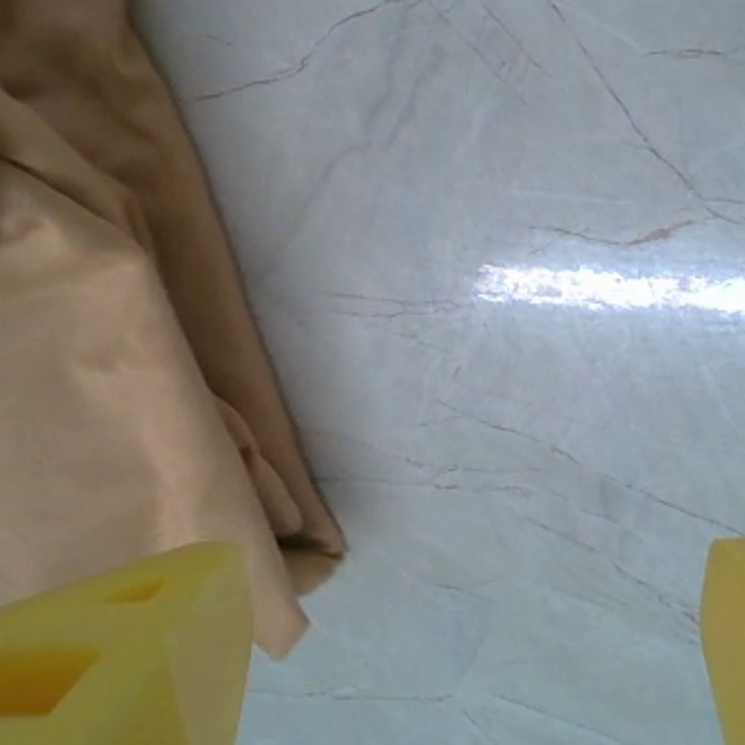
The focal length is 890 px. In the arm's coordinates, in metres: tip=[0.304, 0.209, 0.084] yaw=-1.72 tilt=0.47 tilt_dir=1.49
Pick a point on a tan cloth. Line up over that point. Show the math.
Tan cloth: at (12, 390)
Spot straight below the gripper: (669, 273)
Offset right in the image ≈ -0.136 m
Offset up in the image ≈ -0.046 m
Image right, in the arm's axes = (cos(yaw), sin(yaw)) = (cos(-1.72), sin(-1.72)) = (-0.149, -0.989)
Image up, in the arm's axes = (-sin(yaw), cos(yaw)) = (0.989, -0.149)
Move = offset right × image right + offset up × image up = -0.136 × (-0.149, -0.989) + (-0.046) × (0.989, -0.149) = (-0.025, 0.141) m
Target = tip + move = (0.304, 0.209) + (-0.025, 0.141) = (0.279, 0.350) m
Length of the move = √((-0.025)² + 0.141²) = 0.143 m
Lined up before moving (within 0.02 m)? 0.143 ≥ 0.02, so no
